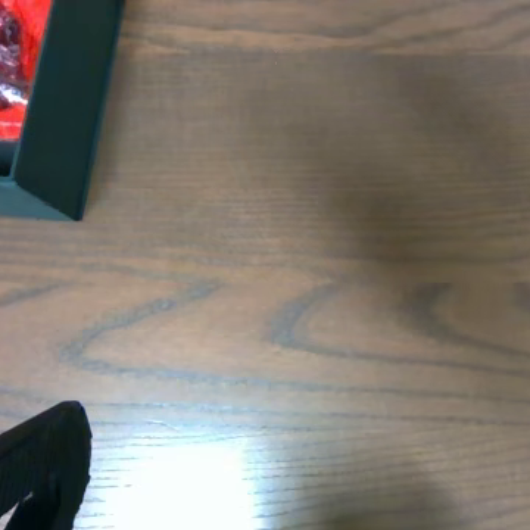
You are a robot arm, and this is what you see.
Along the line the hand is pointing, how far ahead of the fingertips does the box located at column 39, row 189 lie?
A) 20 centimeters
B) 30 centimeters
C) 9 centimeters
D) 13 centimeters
A) 20 centimeters
